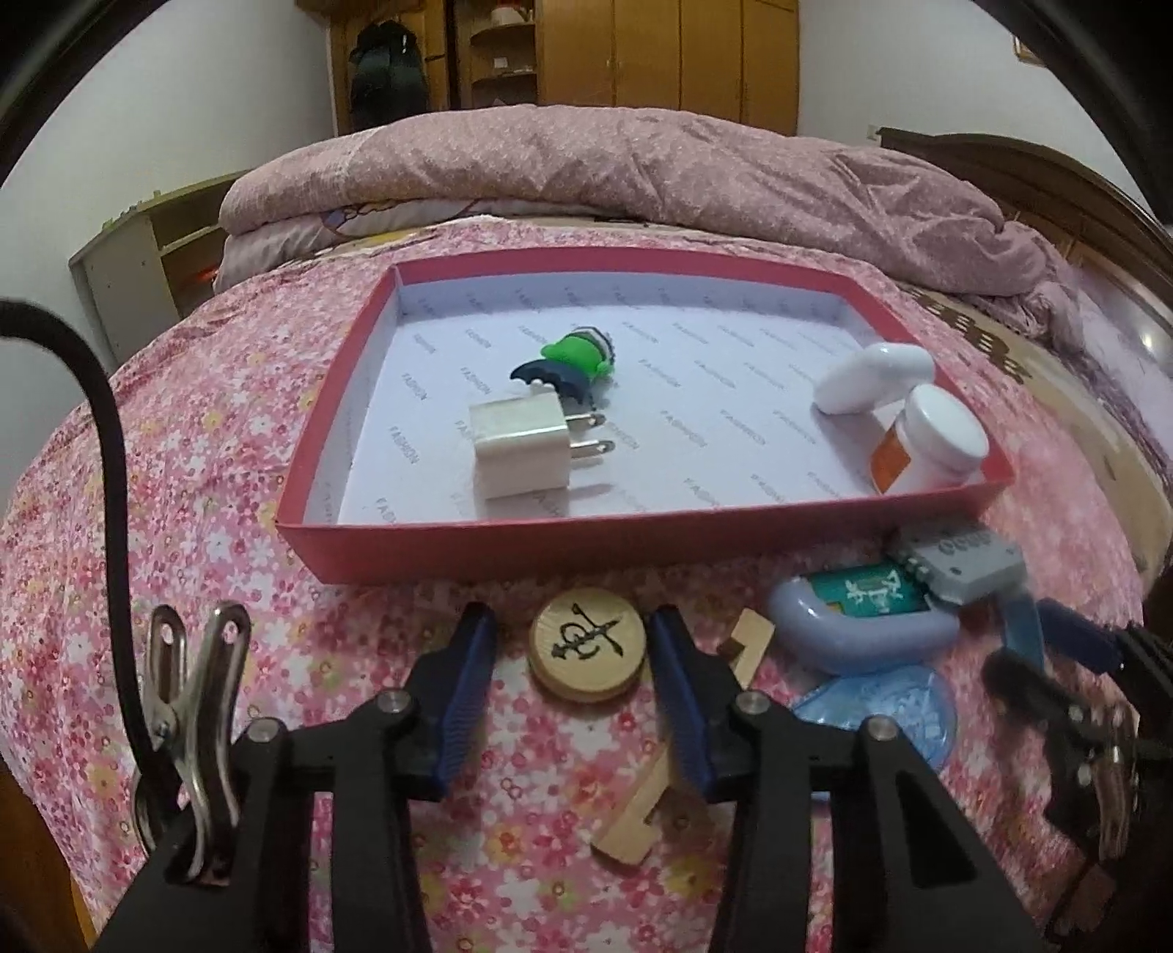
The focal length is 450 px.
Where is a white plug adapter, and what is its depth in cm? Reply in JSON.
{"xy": [523, 451], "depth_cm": 13.0}
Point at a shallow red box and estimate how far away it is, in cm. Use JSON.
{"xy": [586, 547], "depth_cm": 11.8}
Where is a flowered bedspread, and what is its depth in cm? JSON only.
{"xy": [219, 513], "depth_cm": 13.9}
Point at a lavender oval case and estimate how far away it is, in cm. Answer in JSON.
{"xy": [866, 624], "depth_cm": 10.2}
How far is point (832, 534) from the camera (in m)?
0.13
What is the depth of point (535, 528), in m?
0.11
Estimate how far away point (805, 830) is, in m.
0.04
